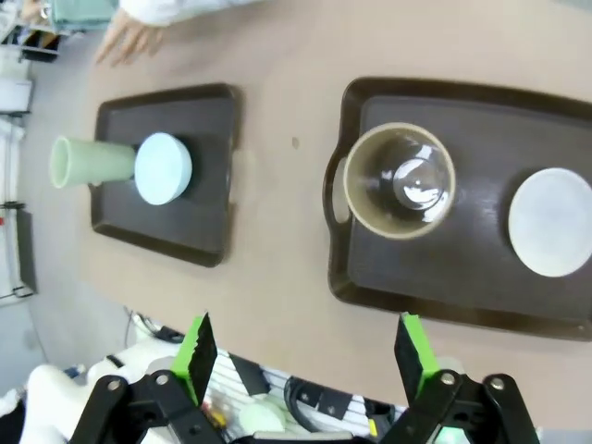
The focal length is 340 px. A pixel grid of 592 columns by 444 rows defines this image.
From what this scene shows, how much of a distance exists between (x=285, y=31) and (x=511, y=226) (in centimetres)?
41.2

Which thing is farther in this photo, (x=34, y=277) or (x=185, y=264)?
(x=34, y=277)

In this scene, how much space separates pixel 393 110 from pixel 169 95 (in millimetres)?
410

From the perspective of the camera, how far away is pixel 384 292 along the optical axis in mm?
431

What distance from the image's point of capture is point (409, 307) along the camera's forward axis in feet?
1.340

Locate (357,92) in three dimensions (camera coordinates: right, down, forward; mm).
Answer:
(88, -178, 400)

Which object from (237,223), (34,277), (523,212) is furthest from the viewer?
(34,277)

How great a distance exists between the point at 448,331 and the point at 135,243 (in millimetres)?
623

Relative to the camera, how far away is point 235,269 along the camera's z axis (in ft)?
1.845

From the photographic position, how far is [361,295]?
1.445 feet

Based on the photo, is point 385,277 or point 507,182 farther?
point 385,277

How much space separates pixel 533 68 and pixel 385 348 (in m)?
0.420

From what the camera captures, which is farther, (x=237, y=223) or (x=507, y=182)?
(x=237, y=223)

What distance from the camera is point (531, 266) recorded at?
307 mm

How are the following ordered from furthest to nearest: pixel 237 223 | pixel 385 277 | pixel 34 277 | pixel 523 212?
pixel 34 277 → pixel 237 223 → pixel 385 277 → pixel 523 212

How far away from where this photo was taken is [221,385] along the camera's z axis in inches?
30.88

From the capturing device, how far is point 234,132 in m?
0.520

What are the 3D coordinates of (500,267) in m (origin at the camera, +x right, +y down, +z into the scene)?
(0.255, 0.043, 0.350)

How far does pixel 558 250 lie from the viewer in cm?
29.3

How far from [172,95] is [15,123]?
356.8 centimetres

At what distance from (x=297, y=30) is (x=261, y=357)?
54.5 centimetres

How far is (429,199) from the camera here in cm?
36.0

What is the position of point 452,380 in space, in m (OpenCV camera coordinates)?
(0.054, 0.048, 0.094)
